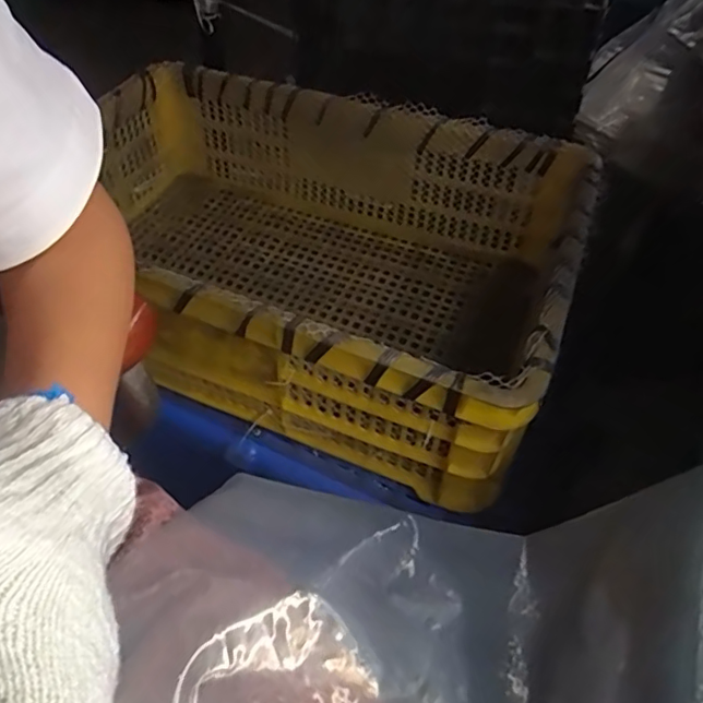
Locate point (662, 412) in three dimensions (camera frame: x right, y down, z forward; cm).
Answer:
(45.8, 8.7, 95.7)

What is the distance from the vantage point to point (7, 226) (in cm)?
23.7

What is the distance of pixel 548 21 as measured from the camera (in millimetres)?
741

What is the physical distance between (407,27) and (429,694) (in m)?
0.880

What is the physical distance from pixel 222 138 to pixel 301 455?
0.534 m

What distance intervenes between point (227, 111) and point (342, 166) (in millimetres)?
193

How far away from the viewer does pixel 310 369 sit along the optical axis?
572 mm

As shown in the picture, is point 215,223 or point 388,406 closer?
point 388,406

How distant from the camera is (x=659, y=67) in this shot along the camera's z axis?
41.66 inches

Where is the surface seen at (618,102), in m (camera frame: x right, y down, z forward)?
(0.421, -0.397, 0.988)

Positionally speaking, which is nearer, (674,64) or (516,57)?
(516,57)

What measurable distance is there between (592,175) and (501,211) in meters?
0.151

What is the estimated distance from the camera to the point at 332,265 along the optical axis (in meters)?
0.849

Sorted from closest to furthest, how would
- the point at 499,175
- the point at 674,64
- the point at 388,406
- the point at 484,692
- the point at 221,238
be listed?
the point at 484,692
the point at 388,406
the point at 499,175
the point at 221,238
the point at 674,64

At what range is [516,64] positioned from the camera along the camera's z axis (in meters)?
0.808

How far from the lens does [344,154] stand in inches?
33.67

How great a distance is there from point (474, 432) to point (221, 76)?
63.2cm

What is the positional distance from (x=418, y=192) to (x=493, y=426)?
44.2 centimetres

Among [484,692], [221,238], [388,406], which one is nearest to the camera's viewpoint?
[484,692]

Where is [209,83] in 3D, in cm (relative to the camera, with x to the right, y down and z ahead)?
(-20.8, -39.2, 86.5)

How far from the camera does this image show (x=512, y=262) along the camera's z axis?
86.1cm

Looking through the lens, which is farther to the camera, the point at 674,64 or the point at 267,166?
the point at 674,64

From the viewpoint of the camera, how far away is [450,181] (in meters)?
0.823
